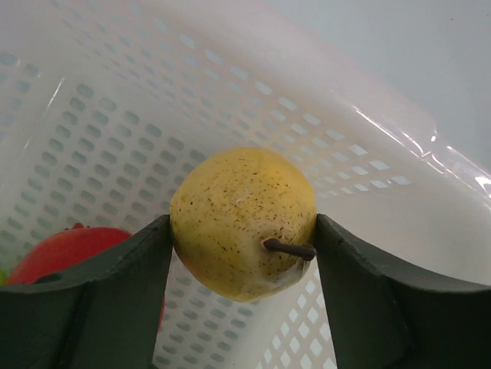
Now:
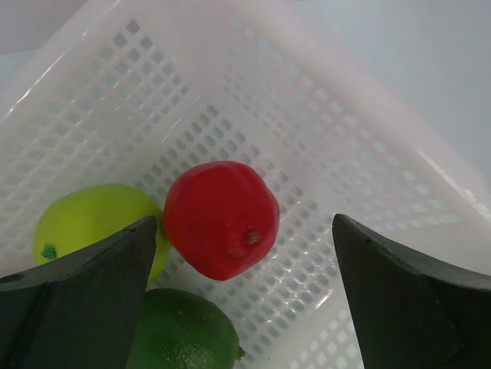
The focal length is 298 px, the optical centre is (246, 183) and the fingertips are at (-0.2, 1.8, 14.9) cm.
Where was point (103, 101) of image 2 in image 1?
out of view
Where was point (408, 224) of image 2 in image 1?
[353, 188]
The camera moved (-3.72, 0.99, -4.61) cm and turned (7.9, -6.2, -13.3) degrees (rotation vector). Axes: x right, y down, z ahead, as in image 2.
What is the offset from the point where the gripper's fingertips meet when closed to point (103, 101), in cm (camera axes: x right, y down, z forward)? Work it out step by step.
In image 1: out of view, so can't triangulate
Estimated depth ≈ 18.3 cm
Right of the camera = (x − centre x) × depth ÷ focal length = (103 − 246) × 18.3 ÷ 298 = -8.8 cm
Down from the camera = (y − centre y) × depth ÷ focal length = (101 − 183) × 18.3 ÷ 298 = -5.0 cm
Offset = (right, down, depth) − fingertips = (-8.8, -5.0, 18.3) − (-0.2, 1.8, 14.9) = (-8.6, -6.8, 3.4) cm
Between the fingers? no
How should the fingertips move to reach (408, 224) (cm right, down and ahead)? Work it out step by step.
In image 1: (353, 188)
Lens distortion: small
Corrected for the turn = (353, 188) rotated by (-7.9, 6.2, 13.3) degrees = (384, 260)
Shift in y = 260 − 224 = 36 px
Pixels from centre = 260 − 183 = 77 px
Depth = (focal length × move down − pixels from centre × move ahead) ÷ shift = (298 × 0.99 − 77 × (-4.61)) ÷ 36 = (295.02 − (-354.97)) ÷ 36 = 649.99 ÷ 36 = 18.1 cm
Right of the camera = (x − centre x) × depth ÷ focal length = (408 − 246) × 18.1 ÷ 298 = 9.8 cm
Down from the camera = (y − centre y) × depth ÷ focal length = (224 − 183) × 18.1 ÷ 298 = 2.5 cm
Offset = (right, down, depth) − fingertips = (9.8, 2.5, 18.1) − (-0.2, 1.8, 14.9) = (10.0, 0.7, 3.2) cm
Between the fingers? no
